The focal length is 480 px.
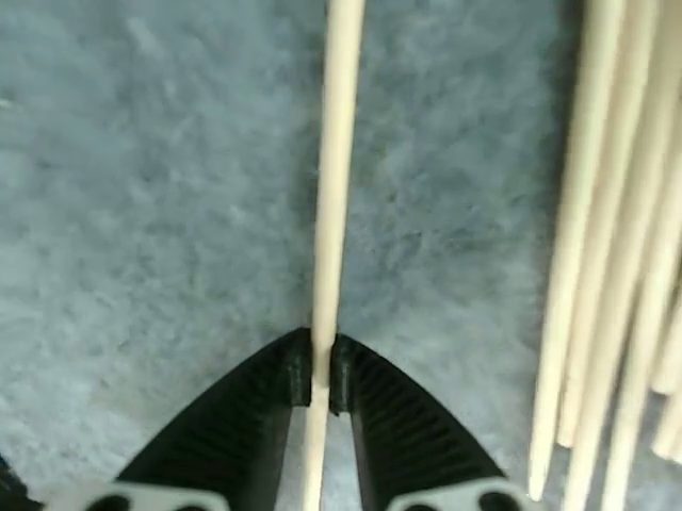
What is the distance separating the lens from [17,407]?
146 millimetres

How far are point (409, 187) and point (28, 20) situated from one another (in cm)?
7.9

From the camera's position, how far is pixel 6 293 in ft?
0.406

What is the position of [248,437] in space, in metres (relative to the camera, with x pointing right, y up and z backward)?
(-0.019, -0.033, -0.089)

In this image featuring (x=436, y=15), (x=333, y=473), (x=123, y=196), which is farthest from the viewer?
(x=333, y=473)

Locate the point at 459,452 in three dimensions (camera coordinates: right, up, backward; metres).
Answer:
(0.019, -0.035, -0.086)

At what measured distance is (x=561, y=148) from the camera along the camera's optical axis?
9.4cm

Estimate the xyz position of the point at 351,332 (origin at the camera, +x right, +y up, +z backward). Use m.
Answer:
(-0.001, -0.019, -0.120)

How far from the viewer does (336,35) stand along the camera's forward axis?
8.3 cm

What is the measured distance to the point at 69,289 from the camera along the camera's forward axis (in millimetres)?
122

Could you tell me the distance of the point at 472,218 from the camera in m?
0.103

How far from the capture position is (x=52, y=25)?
0.290 ft

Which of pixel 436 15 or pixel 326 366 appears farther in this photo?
pixel 326 366

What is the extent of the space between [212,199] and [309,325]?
0.127 feet

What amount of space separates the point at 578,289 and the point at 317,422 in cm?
7.4

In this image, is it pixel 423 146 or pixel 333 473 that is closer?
pixel 423 146

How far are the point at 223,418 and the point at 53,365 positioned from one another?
0.245 feet

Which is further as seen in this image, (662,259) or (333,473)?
(333,473)

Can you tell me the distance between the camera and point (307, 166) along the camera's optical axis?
0.325 feet

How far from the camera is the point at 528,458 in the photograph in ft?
0.462

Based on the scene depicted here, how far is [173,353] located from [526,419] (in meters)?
0.098

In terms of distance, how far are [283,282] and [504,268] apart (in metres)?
0.051

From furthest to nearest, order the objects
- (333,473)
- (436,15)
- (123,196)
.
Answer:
1. (333,473)
2. (123,196)
3. (436,15)
